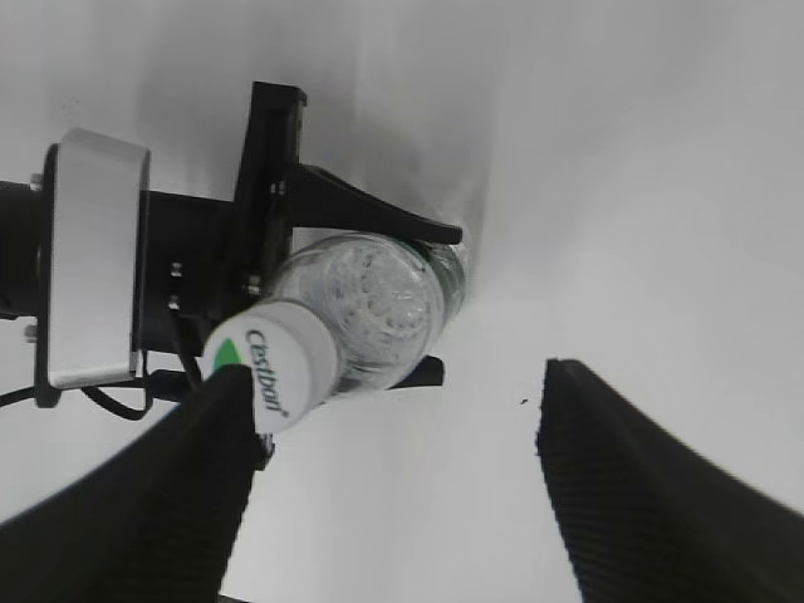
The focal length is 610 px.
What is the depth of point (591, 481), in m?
0.095
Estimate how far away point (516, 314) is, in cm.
30.8
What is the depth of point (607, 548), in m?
0.089
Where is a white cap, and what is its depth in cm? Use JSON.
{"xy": [278, 338], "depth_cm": 15.4}
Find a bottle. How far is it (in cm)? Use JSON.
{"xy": [358, 304], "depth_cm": 21.9}
